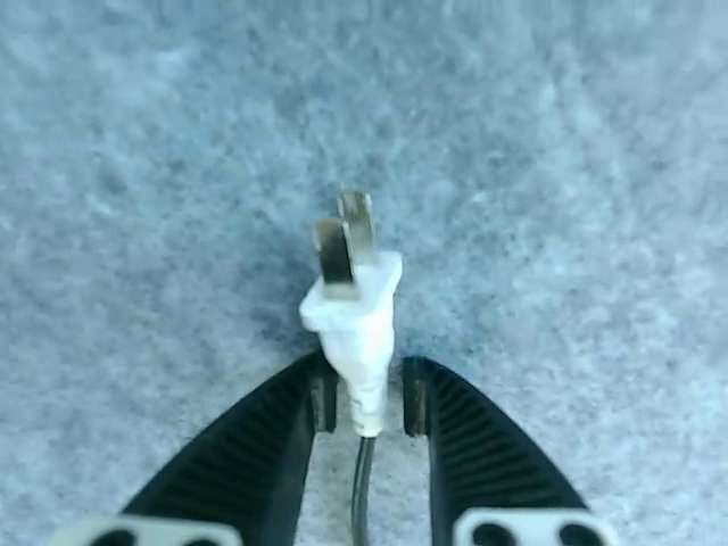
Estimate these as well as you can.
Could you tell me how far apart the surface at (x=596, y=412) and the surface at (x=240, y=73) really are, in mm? 103 mm.
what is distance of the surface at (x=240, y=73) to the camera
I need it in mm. 88 mm.
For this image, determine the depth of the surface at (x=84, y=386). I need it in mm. 116 mm.
